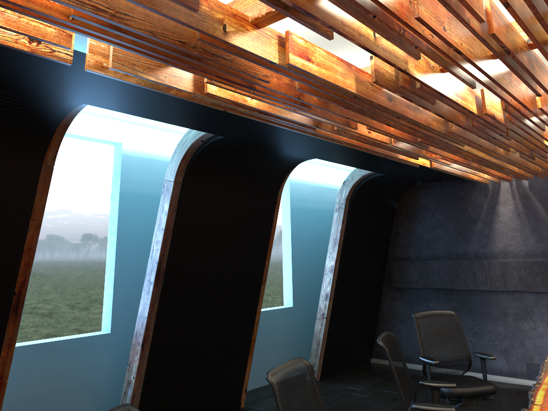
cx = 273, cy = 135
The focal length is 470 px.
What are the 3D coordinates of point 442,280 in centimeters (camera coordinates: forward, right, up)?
(777, 279, -241)

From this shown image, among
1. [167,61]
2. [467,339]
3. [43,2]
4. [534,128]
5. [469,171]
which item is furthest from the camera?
[467,339]

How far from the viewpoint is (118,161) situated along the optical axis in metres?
5.90

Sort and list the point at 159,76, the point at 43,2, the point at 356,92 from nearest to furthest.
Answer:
the point at 43,2
the point at 159,76
the point at 356,92

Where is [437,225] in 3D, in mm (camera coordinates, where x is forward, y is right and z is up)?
(8015, 2792, -1536)

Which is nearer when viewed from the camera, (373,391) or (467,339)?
(373,391)

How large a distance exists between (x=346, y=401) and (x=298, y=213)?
10.1 feet

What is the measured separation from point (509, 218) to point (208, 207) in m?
4.85

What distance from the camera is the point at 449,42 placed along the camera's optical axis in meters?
2.42

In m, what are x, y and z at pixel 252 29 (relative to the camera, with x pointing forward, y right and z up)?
(2.53, -0.11, 0.57)

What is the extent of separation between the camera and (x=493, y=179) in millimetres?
7191

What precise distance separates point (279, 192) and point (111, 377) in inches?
113

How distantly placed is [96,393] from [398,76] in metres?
4.70

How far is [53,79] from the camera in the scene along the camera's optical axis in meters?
3.13

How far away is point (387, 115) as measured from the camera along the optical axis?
148 inches

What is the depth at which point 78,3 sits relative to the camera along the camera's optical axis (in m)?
2.00

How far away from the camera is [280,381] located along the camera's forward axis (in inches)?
109

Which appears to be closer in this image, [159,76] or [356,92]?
[159,76]

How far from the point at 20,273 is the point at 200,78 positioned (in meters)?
2.35

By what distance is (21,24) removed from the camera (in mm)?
2224

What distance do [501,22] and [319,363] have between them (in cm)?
629

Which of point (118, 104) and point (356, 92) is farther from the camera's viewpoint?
point (118, 104)

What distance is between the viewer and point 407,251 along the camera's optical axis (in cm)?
828
